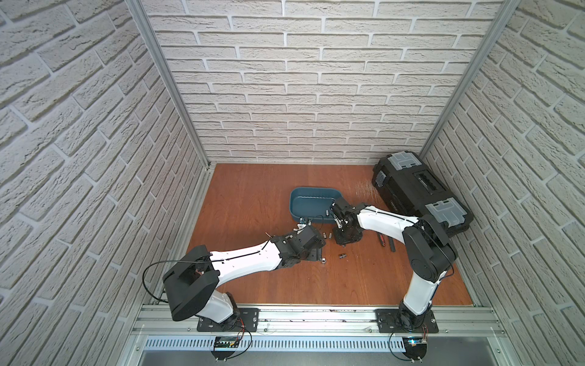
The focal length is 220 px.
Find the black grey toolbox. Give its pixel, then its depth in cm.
(401, 178), 95.4 cm
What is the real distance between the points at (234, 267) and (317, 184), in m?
0.733
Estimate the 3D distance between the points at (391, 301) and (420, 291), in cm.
26.0
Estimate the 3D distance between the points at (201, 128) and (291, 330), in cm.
96.3
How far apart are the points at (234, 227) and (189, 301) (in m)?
0.578
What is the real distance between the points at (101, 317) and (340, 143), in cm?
111.9
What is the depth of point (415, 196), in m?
0.890
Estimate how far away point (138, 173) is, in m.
0.746
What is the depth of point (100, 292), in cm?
61.1
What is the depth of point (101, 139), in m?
0.596
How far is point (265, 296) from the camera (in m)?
0.809
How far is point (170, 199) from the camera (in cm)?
93.5
